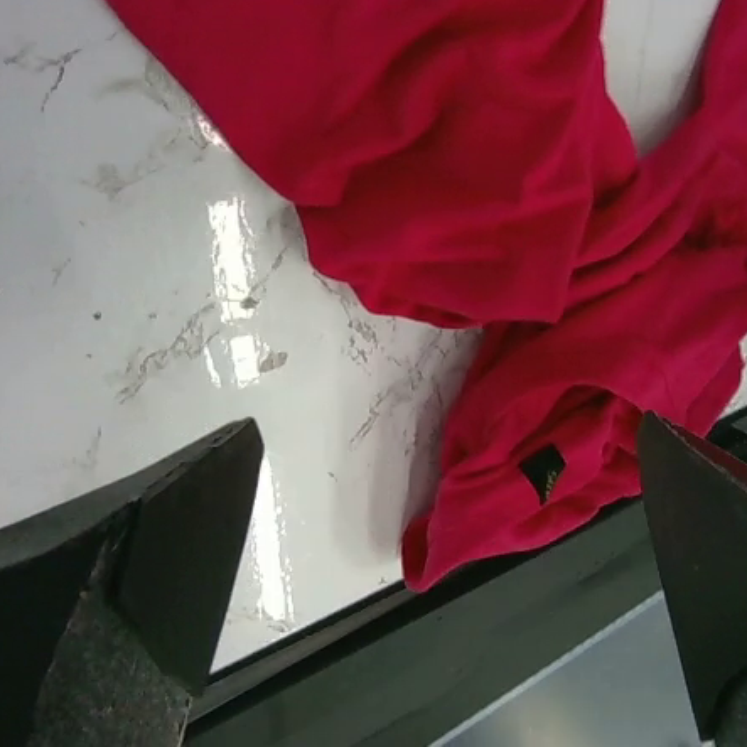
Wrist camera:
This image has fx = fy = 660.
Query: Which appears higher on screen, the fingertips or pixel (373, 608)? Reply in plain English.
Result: The fingertips are higher in the photo.
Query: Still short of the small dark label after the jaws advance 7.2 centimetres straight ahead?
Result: no
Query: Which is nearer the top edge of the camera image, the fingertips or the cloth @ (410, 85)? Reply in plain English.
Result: The cloth @ (410, 85) is nearer the top of the camera image than the fingertips.
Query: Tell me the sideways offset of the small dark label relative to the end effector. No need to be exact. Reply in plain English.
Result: With respect to the gripper tips, the lateral displacement of the small dark label is 4 centimetres right.
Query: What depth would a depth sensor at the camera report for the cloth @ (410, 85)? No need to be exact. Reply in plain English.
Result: From the lens, the cloth @ (410, 85) is about 19 centimetres away.
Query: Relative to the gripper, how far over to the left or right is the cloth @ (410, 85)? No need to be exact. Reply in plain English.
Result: The side offset from the fingertips to the cloth @ (410, 85) works out to 1 centimetre left.
